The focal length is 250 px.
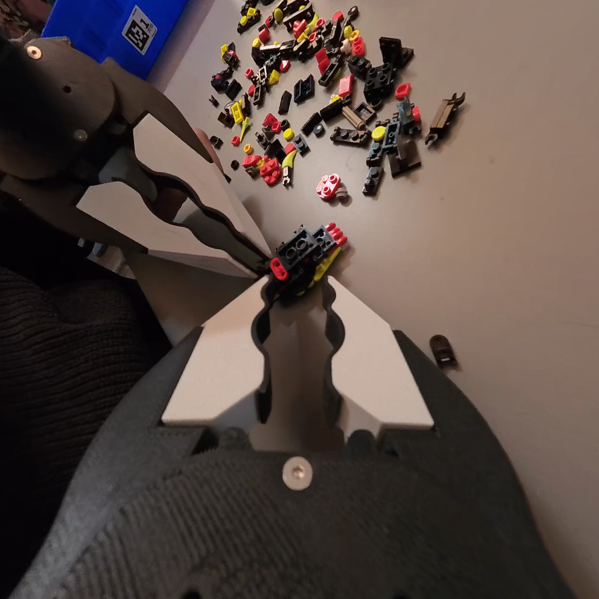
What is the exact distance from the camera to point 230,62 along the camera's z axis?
0.26 metres

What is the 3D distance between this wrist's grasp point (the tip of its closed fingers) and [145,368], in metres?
0.14

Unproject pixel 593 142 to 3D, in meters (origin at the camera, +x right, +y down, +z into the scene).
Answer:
(0.123, -0.066, 0.105)

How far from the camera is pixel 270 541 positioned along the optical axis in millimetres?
41

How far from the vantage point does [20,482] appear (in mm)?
136

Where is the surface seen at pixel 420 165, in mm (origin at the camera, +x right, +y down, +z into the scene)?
(68, -75, 141)

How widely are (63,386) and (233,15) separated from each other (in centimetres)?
40.3

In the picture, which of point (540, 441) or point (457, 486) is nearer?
point (457, 486)

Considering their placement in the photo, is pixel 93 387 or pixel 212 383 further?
pixel 93 387

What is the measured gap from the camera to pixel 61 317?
0.19m

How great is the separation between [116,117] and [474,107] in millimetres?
192

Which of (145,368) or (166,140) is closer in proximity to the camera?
(166,140)

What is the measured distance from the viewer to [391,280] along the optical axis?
137 mm

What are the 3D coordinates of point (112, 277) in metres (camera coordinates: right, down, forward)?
(-0.222, -0.026, 0.298)

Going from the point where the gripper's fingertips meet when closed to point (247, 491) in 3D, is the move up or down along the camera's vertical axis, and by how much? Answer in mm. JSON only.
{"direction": "down", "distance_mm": 51}

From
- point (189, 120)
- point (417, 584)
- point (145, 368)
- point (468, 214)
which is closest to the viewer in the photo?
point (417, 584)

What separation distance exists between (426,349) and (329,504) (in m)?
0.10

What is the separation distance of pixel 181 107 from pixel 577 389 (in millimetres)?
422

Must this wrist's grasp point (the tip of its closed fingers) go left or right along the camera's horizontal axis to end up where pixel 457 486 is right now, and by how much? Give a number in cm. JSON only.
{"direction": "right", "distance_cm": 3.2}

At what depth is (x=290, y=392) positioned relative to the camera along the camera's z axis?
15.5 centimetres

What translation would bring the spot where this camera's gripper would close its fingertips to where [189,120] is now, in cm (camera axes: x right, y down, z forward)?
(-12.8, -19.3, 13.8)

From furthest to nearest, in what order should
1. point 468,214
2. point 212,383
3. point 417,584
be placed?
point 468,214, point 212,383, point 417,584

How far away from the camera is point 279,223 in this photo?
0.19 metres

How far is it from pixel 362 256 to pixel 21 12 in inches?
22.60

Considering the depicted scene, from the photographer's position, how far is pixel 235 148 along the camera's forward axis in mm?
234

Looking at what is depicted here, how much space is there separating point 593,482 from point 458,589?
0.10m

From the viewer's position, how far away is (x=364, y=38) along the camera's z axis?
18.0 cm
